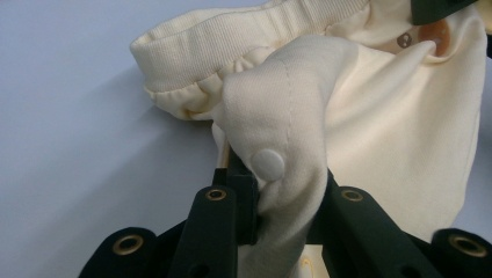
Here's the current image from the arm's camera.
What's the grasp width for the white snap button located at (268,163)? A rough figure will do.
10 mm
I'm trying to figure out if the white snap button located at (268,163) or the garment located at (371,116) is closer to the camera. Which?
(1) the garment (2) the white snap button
(2)
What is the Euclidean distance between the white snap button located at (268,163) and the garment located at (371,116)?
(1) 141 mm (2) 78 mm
(2)
